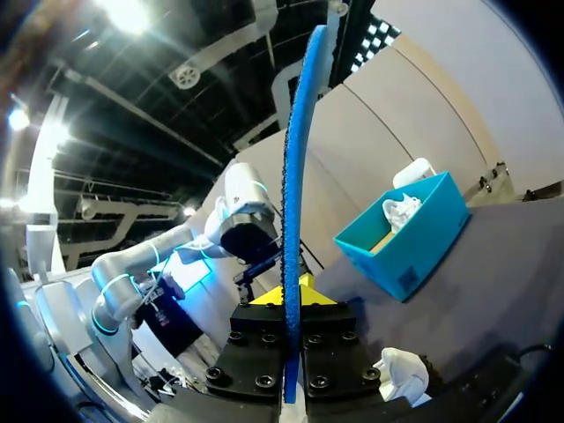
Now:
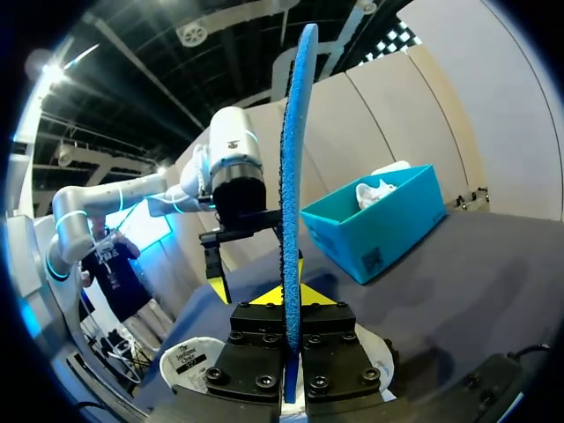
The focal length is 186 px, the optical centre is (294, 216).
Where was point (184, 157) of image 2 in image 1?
[209, 198]
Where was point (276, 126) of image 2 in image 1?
hidden
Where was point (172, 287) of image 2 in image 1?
[217, 323]
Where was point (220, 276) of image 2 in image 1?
hidden
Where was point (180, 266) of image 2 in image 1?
[223, 302]
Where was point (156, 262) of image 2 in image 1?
[200, 301]
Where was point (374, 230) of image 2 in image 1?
[406, 252]
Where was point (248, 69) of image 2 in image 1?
[250, 98]
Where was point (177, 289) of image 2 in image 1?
[223, 324]
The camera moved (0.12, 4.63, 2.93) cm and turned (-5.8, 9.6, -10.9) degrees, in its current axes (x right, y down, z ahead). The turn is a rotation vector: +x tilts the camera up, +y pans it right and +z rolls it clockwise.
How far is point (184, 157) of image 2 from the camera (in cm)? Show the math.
Match in image 1: (209, 198)
Lens distortion: too large to triangulate
Depth by eye: about 169.2 cm
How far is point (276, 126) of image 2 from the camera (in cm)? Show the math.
Match in image 1: hidden, so can't triangulate
Depth by eye: about 169.7 cm
